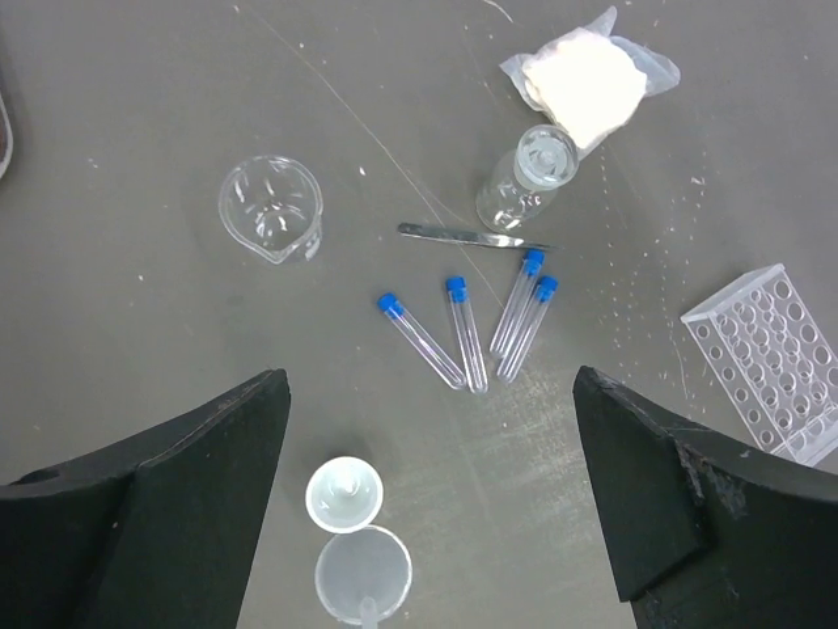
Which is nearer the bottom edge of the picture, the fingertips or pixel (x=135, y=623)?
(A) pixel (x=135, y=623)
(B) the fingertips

A

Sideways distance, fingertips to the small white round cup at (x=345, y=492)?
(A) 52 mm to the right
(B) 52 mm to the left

B

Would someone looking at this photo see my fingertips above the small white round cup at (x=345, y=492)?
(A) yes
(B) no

A

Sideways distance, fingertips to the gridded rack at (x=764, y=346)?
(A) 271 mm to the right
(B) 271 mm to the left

A

